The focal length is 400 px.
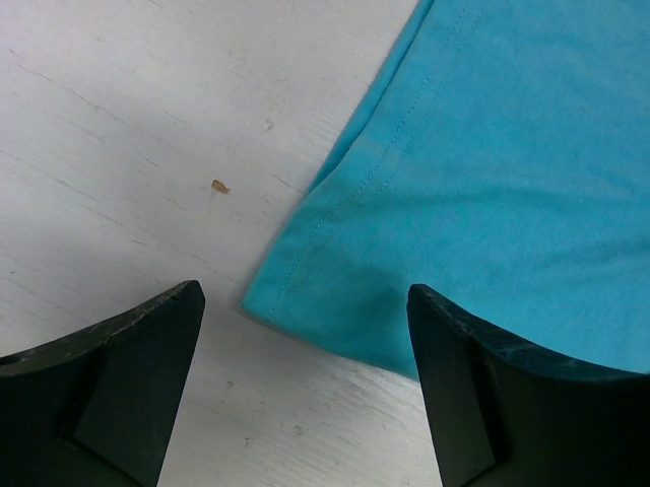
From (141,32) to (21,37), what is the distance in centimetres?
4.2

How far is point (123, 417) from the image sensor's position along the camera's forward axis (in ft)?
0.304

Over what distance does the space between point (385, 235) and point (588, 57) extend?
0.344 feet

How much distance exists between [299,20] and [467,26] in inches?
2.49

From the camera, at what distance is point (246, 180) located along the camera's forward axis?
152mm

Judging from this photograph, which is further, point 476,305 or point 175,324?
point 476,305

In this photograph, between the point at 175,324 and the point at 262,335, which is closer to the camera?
the point at 175,324

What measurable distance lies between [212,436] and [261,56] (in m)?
0.153

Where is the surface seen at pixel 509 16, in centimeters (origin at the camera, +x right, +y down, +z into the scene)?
(7.3, -8.7, 14.9)

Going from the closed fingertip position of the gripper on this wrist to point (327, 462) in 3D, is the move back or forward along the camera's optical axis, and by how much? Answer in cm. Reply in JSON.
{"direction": "forward", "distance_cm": 2.0}

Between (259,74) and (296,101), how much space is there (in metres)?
0.017

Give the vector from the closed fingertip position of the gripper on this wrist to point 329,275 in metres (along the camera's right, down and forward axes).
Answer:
(0.010, -0.006, 0.008)

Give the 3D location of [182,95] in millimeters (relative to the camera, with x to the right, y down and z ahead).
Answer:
(-50, -56, 147)

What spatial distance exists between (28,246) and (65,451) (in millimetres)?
107

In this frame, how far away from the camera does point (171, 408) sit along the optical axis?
0.401 ft

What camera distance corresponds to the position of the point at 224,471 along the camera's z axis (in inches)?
6.59

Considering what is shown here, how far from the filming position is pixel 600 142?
0.158 metres

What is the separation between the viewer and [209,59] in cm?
14.6

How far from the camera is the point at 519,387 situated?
0.067 m

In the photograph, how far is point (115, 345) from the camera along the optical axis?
0.089m

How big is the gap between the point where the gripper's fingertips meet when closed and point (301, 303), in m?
0.010

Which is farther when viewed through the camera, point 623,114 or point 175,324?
point 623,114

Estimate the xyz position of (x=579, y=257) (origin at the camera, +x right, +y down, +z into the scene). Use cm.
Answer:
(10.9, 0.4, 16.4)

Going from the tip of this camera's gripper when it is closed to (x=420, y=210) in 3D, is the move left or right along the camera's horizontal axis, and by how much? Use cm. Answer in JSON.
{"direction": "right", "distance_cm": 4.6}

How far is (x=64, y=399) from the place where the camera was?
0.072 metres
